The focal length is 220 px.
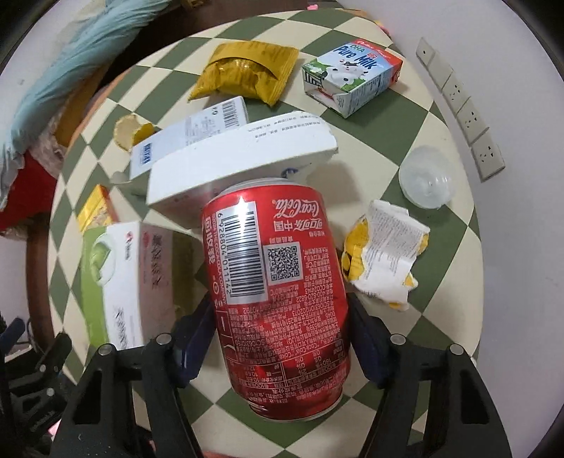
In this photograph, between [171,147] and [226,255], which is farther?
[171,147]

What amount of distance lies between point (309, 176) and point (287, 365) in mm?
117

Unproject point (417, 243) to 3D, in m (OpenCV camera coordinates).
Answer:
(0.083, 0.002, 0.114)

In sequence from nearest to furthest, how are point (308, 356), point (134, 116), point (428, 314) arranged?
point (308, 356) → point (428, 314) → point (134, 116)

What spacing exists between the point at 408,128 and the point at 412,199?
7.3 centimetres

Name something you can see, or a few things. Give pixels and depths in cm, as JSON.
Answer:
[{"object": "dented red Coca-Cola can", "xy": [279, 282], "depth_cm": 8.1}]

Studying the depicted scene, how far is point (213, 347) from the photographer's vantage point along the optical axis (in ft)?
0.458

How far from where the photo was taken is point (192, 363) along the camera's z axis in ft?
0.228

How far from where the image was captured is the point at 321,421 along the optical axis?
0.119 metres

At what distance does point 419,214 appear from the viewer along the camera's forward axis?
0.427 ft

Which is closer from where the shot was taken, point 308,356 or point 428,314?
point 308,356

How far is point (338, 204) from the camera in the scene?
0.140 metres

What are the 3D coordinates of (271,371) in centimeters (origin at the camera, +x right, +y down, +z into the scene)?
(-0.3, 5.2, 7.5)

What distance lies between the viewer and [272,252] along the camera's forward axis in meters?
0.082

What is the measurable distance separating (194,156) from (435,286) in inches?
6.86

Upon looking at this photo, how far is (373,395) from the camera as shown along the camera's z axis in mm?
117

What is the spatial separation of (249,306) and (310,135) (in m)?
0.083

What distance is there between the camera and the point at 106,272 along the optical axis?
0.096 m
